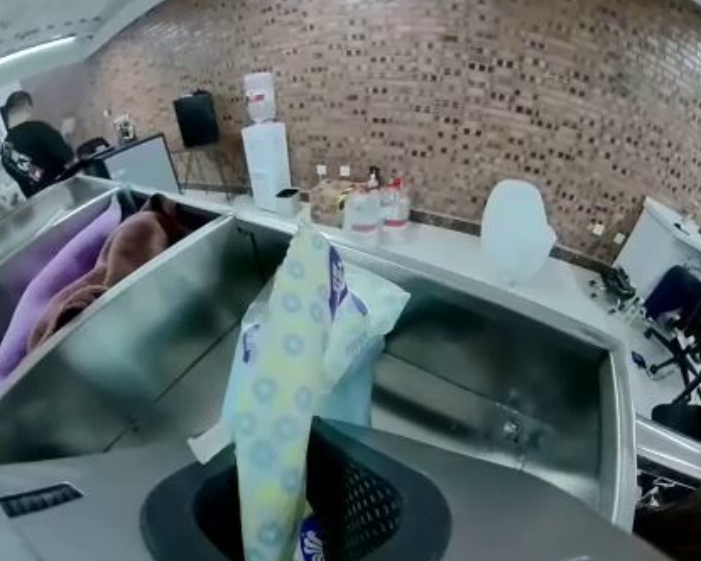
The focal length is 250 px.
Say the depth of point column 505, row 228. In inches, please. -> Estimated at 93.4 in.
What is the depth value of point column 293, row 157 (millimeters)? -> That's 3152 mm.
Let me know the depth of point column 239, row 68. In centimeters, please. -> 253.3 cm from the camera.
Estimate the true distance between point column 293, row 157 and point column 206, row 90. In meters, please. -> 1.702 m or so.
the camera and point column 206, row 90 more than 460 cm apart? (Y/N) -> N.
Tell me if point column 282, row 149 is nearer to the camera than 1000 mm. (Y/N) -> N.
